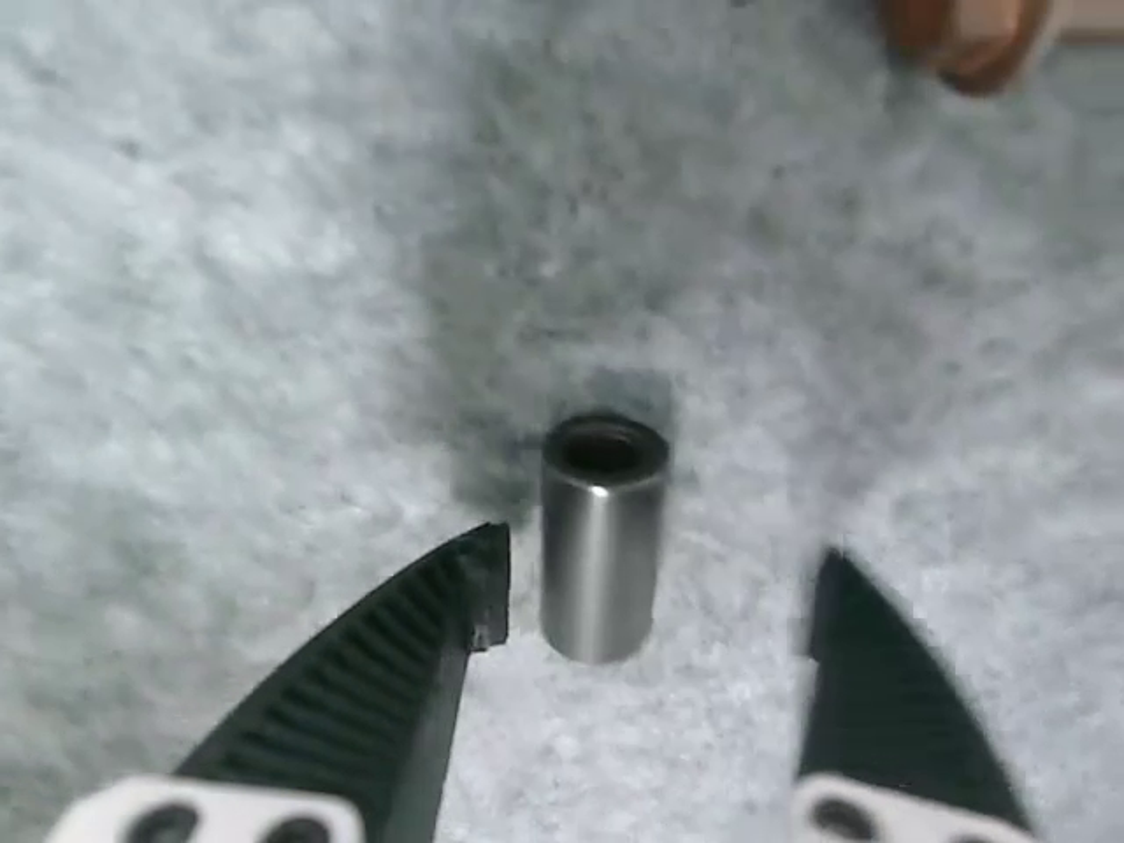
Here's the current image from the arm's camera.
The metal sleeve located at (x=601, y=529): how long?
about 4.0 cm
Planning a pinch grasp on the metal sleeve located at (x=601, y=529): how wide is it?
about 1.7 cm
